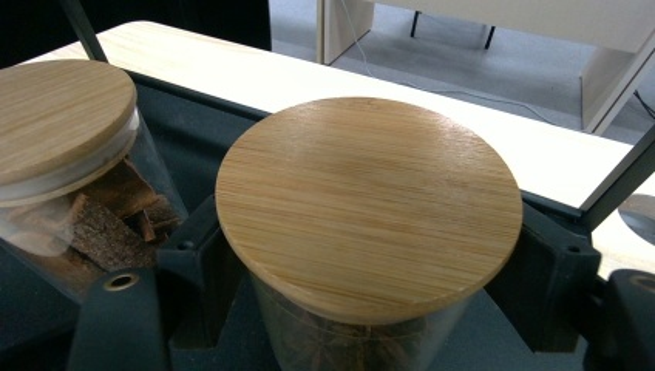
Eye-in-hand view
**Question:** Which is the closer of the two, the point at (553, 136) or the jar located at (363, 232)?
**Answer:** The jar located at (363, 232).

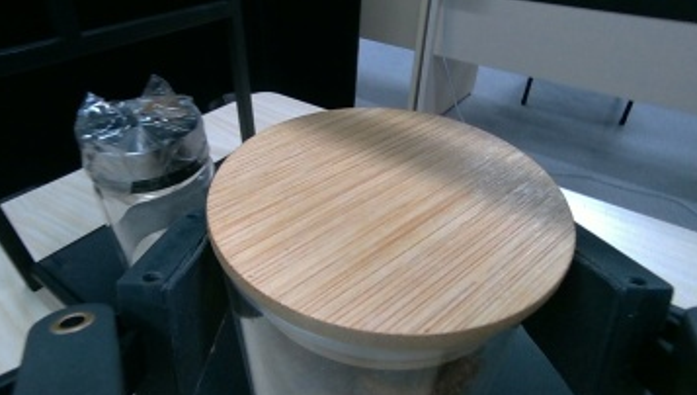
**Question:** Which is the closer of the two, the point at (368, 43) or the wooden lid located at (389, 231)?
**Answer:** The wooden lid located at (389, 231).

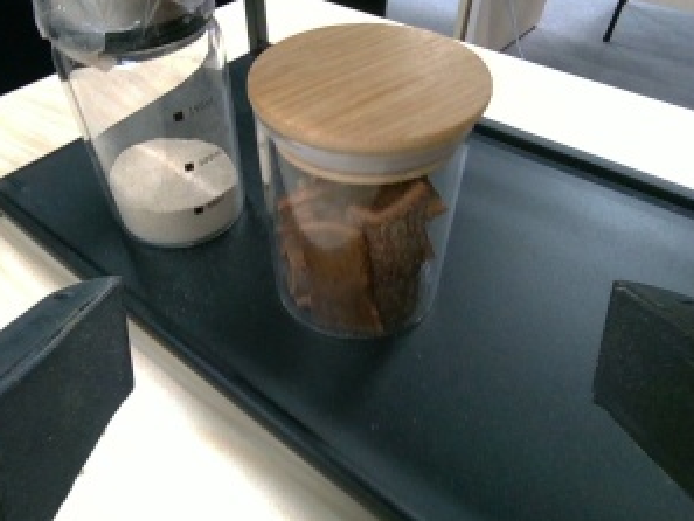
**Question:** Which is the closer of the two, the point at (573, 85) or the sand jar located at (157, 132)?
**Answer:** The sand jar located at (157, 132).

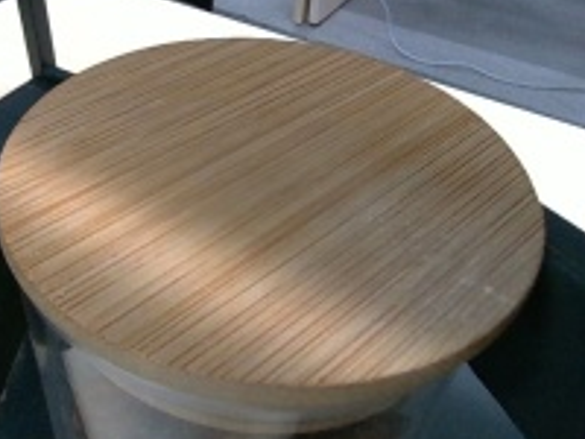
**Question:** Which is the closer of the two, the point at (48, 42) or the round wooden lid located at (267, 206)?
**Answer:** The round wooden lid located at (267, 206).

